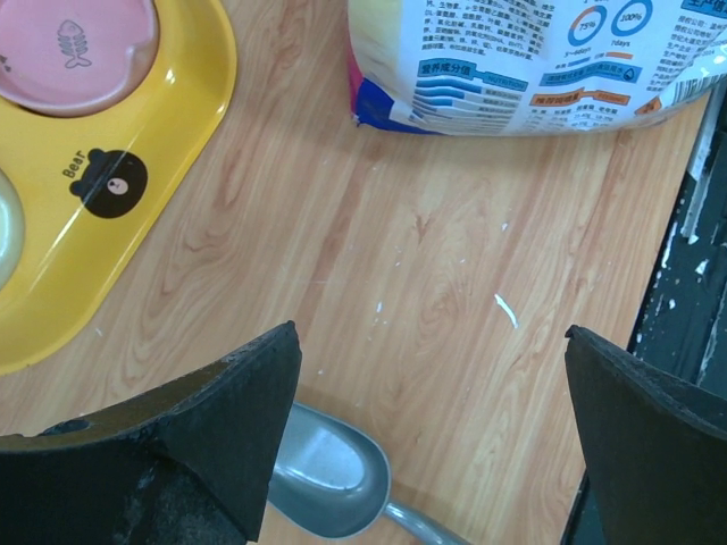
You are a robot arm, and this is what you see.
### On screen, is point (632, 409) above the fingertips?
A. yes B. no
B. no

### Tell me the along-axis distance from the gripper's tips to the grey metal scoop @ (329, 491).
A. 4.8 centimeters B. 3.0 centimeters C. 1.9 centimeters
B. 3.0 centimeters

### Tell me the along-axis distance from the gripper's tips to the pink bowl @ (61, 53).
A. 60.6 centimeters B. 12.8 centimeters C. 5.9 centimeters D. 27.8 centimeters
D. 27.8 centimeters

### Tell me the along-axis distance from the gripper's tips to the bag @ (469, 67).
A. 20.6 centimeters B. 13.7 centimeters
A. 20.6 centimeters

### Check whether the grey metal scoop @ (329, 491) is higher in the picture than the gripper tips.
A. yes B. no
B. no

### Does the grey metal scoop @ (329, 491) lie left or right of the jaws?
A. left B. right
A. left

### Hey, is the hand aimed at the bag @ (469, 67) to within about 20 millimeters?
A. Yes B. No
B. No

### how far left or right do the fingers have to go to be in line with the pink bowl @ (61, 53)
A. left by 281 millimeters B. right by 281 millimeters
A. left by 281 millimeters

